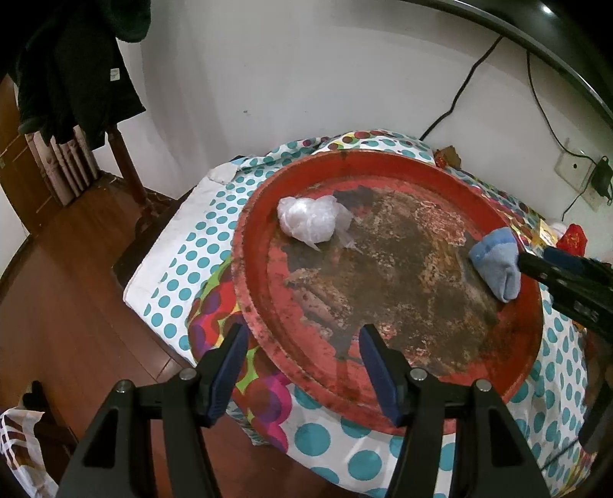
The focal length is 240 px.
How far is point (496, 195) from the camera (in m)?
0.324
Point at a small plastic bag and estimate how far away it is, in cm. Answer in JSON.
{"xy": [309, 220], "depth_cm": 20.0}
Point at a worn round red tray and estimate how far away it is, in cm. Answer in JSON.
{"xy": [412, 280], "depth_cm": 20.8}
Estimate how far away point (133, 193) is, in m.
0.748
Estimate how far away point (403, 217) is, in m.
0.262
